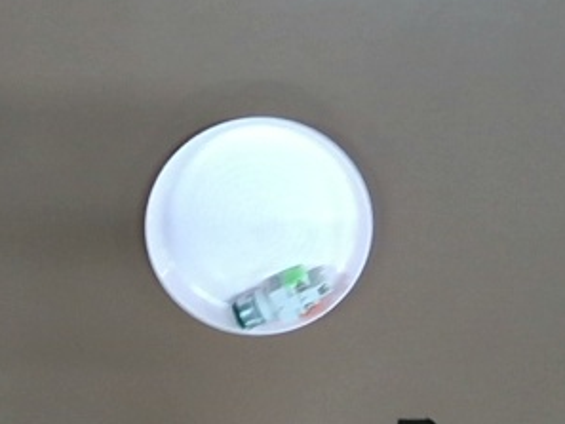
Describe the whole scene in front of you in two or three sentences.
A round, white dish sits on a plain brownish-grey surface. A small, blurry item with clear, white, green and orange parts and a dark green end lies inside it near the lower rim. A small bit of something black shows at the bottom edge of the picture.

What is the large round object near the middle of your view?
A white plate or shallow bowl

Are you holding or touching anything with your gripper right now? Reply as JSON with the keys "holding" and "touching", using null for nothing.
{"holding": null, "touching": null}

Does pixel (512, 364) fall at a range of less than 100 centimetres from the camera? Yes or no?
yes

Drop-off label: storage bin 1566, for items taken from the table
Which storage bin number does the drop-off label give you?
Bin 1566

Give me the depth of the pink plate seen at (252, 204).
61.5 centimetres

